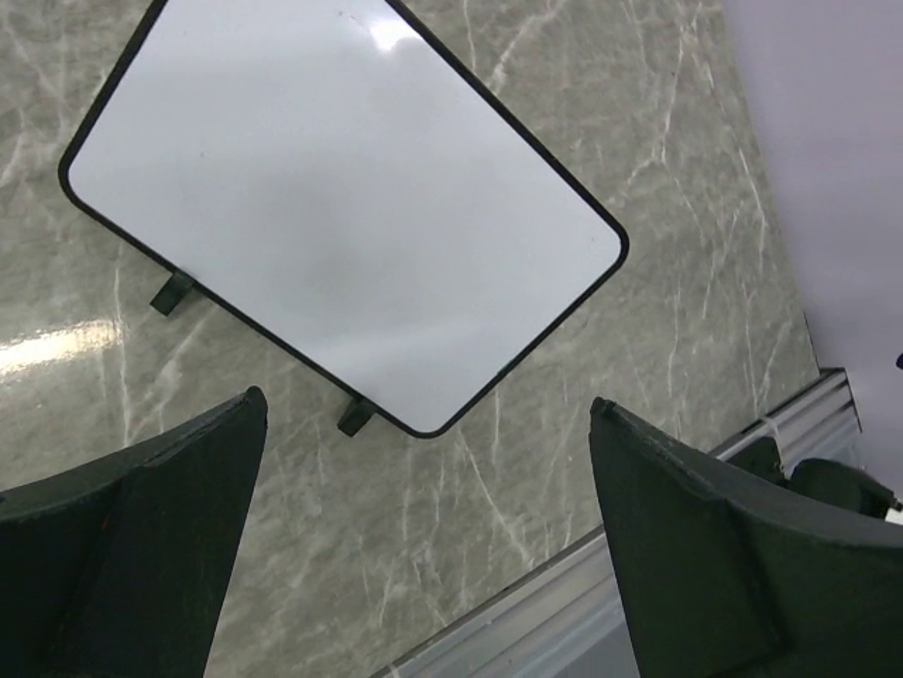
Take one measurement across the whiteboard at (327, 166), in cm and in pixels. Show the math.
Real span ≈ 29.7 cm
Edges: (135, 34), (557, 323)
Span in the image = √((557 - 135)² + (323 - 34)²) = 511 px
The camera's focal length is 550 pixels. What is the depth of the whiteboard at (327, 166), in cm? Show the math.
Depth = focal length · real span / span in the image = 550 · 29.7 / 511 = 32.0 cm
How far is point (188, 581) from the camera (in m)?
0.11
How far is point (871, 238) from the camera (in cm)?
65.7
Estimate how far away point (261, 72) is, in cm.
29.9
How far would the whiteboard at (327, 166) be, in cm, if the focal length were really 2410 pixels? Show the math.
Depth = focal length · real span / span in the image = 2410 · 29.7 / 511 = 140.1 cm
